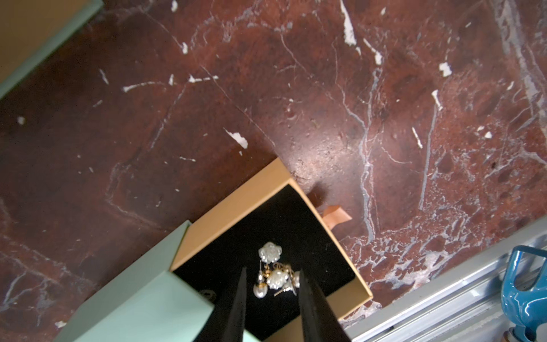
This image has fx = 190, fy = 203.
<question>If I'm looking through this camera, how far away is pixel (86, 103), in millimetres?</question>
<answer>About 87 mm from the camera.</answer>
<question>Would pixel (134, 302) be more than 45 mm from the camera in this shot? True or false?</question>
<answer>true</answer>
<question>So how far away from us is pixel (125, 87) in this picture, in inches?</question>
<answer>Estimated at 3.4 in.</answer>
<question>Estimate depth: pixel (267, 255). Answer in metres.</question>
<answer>Looks like 0.099 m.</answer>
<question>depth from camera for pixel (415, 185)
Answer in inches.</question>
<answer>Its depth is about 5.0 in.</answer>
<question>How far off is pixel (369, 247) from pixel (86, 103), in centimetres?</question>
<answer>The distance is about 18.3 cm.</answer>
